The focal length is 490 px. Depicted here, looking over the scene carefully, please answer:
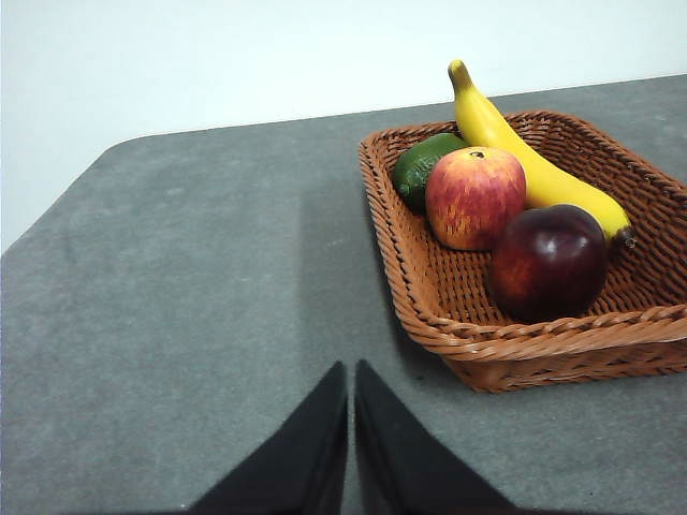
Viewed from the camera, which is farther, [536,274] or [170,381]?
[170,381]

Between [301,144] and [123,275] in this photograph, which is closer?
[123,275]

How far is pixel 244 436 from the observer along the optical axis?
25.6 cm

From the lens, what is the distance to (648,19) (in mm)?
690

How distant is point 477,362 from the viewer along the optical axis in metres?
0.218

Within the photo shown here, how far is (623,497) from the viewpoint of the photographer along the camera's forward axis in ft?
0.693

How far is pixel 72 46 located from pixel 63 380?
1.666 ft

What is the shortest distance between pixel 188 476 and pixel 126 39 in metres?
0.590

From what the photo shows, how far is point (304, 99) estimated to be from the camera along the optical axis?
2.284 ft

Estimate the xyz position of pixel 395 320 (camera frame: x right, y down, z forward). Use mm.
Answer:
(29, 41, 322)

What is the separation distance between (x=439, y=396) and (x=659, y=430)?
10.6 cm

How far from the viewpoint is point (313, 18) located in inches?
25.23

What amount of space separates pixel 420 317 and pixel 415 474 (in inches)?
6.05

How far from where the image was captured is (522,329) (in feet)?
0.703

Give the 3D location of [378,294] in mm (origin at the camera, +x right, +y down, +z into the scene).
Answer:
(19, 26, 347)

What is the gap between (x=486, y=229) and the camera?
33.8 cm

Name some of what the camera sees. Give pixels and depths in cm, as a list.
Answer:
- plum [550,261]: 26.4 cm
- basket [429,311]: 22.9 cm

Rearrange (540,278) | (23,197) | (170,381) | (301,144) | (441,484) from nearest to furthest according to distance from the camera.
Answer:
1. (441,484)
2. (540,278)
3. (170,381)
4. (301,144)
5. (23,197)
